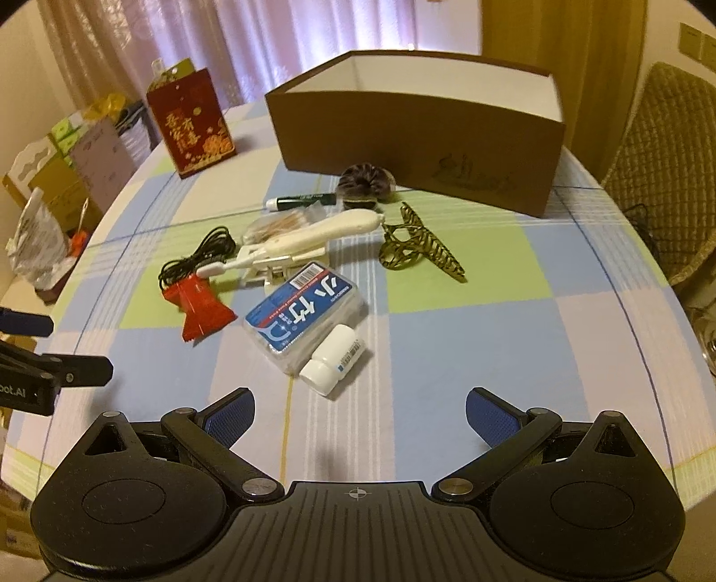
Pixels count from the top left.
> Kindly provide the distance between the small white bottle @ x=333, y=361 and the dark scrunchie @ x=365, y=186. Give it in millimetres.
212 mm
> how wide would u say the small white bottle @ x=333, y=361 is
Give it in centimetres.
2.8 cm
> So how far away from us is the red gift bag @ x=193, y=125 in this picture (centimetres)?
41.8 cm
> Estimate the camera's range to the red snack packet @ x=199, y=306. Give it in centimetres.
27.6 cm
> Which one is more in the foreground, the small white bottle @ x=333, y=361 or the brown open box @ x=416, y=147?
The small white bottle
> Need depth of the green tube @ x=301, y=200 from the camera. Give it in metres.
0.375 m
